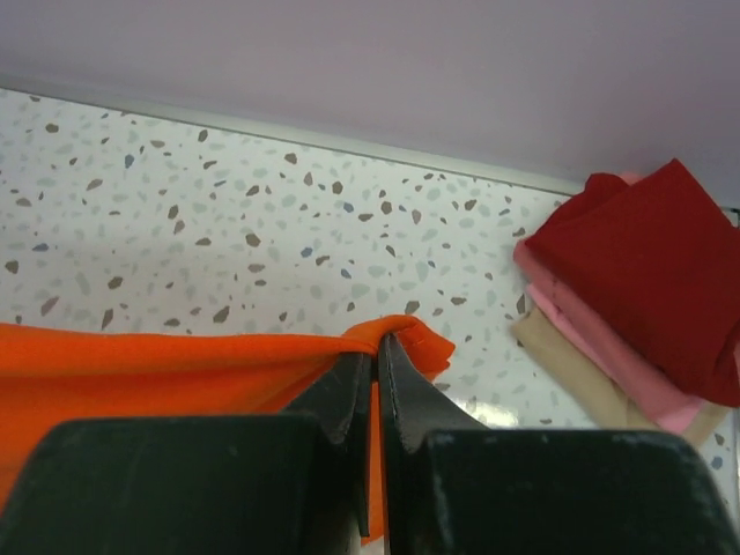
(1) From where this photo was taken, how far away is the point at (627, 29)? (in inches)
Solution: That's 16.4in.
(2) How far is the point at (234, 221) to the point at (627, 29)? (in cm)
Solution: Straight line: 47.6cm.
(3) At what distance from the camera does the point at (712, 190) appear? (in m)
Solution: Close to 0.595m.
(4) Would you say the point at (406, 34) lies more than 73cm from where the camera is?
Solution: nope
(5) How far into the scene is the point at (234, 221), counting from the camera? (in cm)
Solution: It's roughly 58.6cm from the lens.
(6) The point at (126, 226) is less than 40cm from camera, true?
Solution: nope
